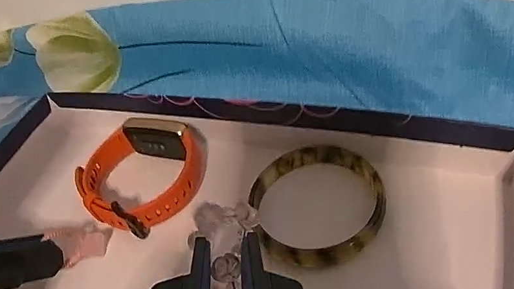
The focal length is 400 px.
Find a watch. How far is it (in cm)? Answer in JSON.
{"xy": [149, 137], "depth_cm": 21.3}
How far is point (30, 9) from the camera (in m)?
0.362
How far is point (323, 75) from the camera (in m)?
0.242
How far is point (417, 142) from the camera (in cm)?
16.2
